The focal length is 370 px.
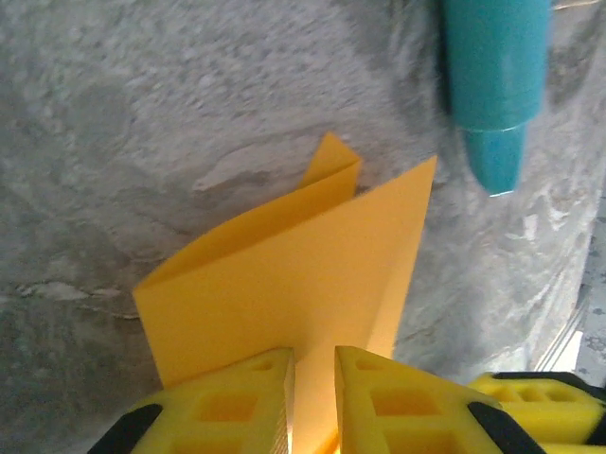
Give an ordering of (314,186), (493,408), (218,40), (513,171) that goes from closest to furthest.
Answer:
(493,408), (218,40), (314,186), (513,171)

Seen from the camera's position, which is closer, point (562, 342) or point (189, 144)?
point (189, 144)

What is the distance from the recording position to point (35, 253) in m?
0.068

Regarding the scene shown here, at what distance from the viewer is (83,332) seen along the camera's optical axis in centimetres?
7.7

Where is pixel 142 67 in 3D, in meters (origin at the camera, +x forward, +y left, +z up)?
(0.073, 0.033, 0.032)

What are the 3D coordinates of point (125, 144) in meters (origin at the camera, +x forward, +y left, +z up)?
(0.074, 0.037, 0.017)

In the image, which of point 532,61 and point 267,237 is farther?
point 532,61

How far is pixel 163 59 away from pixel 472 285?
0.669ft

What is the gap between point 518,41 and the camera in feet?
0.394

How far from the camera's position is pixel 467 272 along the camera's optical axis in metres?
0.209

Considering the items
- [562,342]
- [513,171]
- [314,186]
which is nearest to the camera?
[314,186]

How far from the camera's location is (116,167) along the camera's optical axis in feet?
0.244

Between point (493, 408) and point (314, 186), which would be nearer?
point (493, 408)

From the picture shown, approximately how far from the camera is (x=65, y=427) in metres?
0.079

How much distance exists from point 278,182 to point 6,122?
60 mm

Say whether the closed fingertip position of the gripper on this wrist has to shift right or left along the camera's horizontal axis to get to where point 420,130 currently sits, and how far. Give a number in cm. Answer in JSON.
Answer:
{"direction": "right", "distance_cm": 4.3}

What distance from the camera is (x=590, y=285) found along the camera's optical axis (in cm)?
53.4

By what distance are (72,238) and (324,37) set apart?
0.080m

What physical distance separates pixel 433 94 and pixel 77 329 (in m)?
0.139

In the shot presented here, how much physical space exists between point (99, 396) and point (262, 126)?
7.4cm

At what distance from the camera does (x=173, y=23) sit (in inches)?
2.96

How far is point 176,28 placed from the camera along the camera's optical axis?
0.248 feet

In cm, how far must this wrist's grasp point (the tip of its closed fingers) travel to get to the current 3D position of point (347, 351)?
1.3

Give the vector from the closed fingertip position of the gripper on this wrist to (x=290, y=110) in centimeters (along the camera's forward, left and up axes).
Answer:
(0.7, 0.6, 6.7)

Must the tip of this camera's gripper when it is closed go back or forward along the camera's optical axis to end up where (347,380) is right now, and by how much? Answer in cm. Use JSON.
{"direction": "back", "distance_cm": 2.1}

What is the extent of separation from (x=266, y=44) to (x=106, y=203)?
0.173ft

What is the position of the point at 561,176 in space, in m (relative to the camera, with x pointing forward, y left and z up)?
(0.295, -0.204, 0.041)
